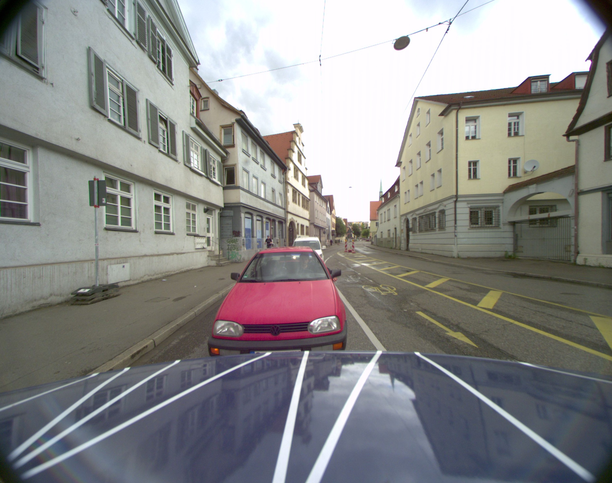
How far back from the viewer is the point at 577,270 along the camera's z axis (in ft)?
32.0

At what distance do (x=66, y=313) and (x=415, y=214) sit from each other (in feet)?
81.3

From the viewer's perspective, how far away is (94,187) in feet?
17.0

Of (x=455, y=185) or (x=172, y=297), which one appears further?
(x=455, y=185)

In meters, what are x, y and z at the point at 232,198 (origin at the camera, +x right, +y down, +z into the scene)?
(-4.91, -2.99, 14.18)

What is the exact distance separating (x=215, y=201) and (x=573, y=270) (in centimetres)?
1817

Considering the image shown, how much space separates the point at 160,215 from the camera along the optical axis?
8.57 meters

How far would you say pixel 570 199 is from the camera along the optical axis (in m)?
11.0

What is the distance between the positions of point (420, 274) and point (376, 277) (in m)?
2.35

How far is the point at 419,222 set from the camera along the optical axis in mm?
21785

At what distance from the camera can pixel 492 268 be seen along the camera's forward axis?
11.3 m

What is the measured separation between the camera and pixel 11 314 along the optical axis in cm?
412

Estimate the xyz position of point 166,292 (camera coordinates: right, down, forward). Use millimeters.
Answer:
(-4426, 1508, 6738)

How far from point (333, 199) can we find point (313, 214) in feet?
85.1

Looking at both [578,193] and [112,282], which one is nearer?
[112,282]

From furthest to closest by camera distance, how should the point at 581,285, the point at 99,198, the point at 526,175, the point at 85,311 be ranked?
the point at 526,175
the point at 581,285
the point at 99,198
the point at 85,311

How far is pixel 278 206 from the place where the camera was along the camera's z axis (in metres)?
21.7

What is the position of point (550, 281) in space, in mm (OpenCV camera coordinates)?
(9121, 1402, 8070)

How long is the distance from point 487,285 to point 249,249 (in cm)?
1328

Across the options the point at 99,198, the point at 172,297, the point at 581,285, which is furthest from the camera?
the point at 581,285

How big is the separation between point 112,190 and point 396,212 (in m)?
30.0

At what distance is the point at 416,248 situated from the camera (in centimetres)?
2231

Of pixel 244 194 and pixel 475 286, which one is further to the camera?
pixel 244 194
